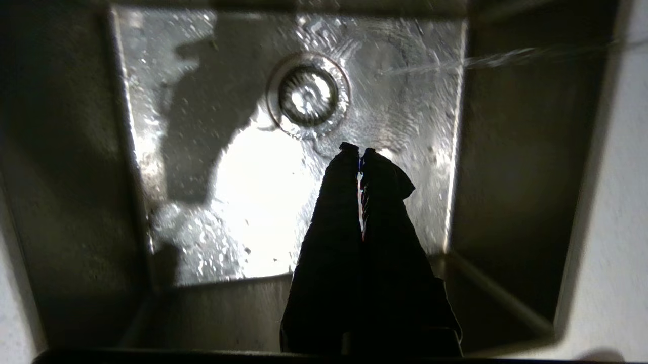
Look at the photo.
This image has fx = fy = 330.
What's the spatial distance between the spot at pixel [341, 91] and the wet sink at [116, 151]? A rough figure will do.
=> about 30cm
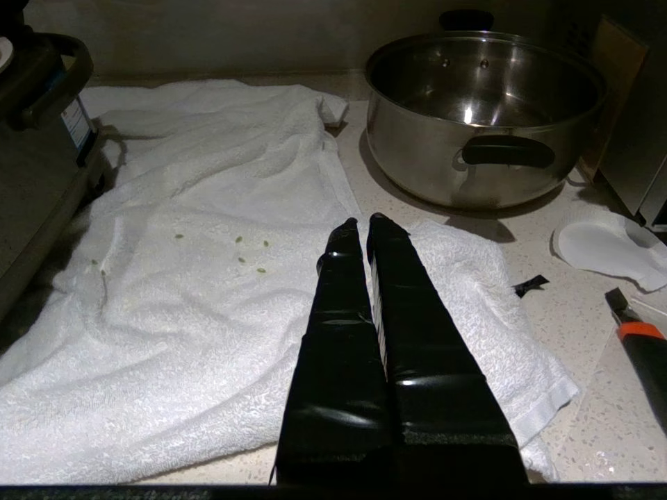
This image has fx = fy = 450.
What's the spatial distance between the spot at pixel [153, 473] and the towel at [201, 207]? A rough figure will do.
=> about 27cm
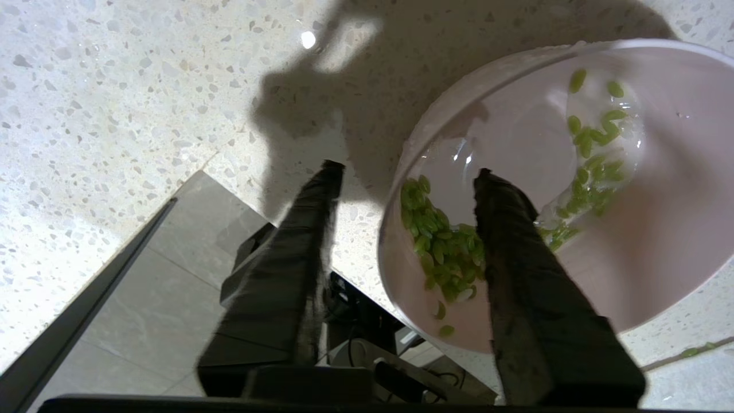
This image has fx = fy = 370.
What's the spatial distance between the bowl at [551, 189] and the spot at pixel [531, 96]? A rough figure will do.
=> about 4cm
